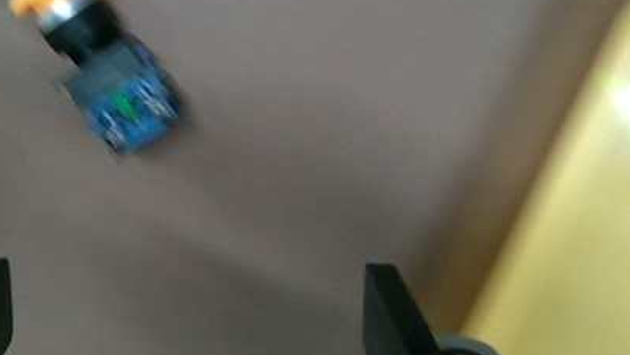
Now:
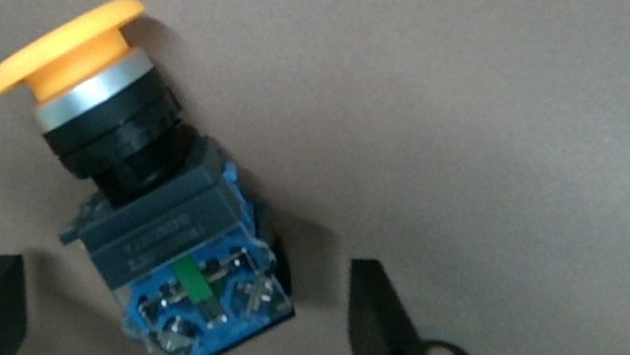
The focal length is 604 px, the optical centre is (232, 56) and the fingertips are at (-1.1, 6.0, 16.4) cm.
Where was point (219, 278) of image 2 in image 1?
[135, 101]
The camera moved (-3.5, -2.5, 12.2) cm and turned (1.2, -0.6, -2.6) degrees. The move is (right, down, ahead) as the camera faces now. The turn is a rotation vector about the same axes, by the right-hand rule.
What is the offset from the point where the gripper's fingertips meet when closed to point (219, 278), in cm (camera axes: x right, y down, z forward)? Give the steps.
Same point in image 1: (135, 101)
Lens distortion: small
Without the rotation = (135, 101) rotated by (-1.2, 0.6, 2.6) degrees = (139, 109)
Parallax in y = 109 - 278 = -169 px
Pixels from centre = 109 - 56 = 53 px
Depth = (focal length × move down - pixels from centre × move ahead) / parallax = (604 × (-2.5) - 53 × 12.2) / (-169) = (-1510 - 646.6) / (-169) = -2156.6 / (-169) = 12.8 cm
Right of the camera = (x - centre x) × depth / focal length = (219 - 232) × 12.8 / 604 = -0.3 cm
Down from the camera = (y - centre y) × depth / focal length = (278 - 56) × 12.8 / 604 = 4.7 cm
From the fingertips = (right, down, depth) - fingertips = (-0.3, 4.7, 12.8) - (-1.1, 6.0, 16.4) = (0.8, -1.3, -3.6) cm
Between the fingers? maybe
